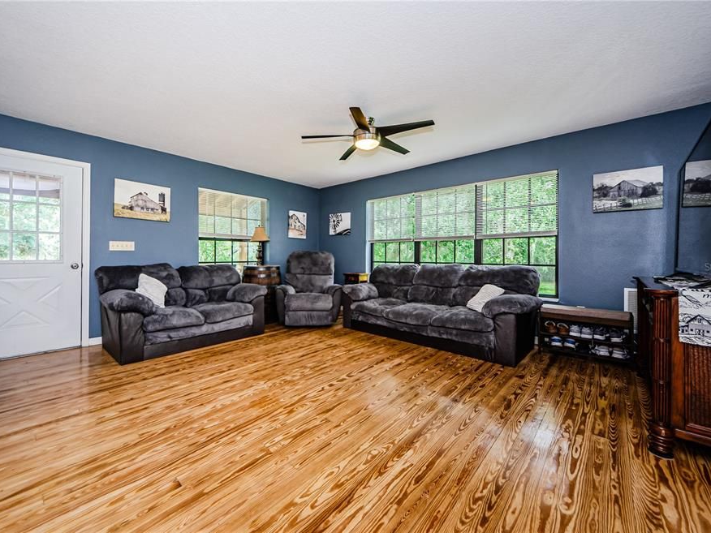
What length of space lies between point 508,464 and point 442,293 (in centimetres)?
284

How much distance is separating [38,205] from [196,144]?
1898 mm

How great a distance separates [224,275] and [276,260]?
4.88 ft

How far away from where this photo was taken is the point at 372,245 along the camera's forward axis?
19.8 ft

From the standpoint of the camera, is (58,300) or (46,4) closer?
(46,4)

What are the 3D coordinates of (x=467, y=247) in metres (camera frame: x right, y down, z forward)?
(1.67, -0.29, 4.83)

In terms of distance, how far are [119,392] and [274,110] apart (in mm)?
2931

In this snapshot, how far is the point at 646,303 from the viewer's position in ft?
8.46

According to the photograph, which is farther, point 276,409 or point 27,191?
point 27,191

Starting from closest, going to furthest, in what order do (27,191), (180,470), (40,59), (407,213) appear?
(180,470) < (40,59) < (27,191) < (407,213)

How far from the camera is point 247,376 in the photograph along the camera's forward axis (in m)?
2.74

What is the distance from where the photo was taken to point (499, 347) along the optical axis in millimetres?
3266

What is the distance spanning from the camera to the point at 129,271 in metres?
3.63

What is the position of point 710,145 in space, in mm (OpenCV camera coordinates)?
(2454, -844, 2322)

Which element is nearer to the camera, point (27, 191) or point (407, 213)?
point (27, 191)

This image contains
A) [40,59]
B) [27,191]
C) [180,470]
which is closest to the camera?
[180,470]

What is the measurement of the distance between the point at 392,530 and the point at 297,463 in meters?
0.59

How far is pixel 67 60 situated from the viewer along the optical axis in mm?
2183

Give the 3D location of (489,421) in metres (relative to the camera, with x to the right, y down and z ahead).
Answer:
(0.88, 1.04, 2.12)

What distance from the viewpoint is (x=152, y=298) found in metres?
3.55

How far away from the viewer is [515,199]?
14.3 ft

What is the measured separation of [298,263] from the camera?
532 centimetres

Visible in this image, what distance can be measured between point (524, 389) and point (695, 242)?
2095 mm
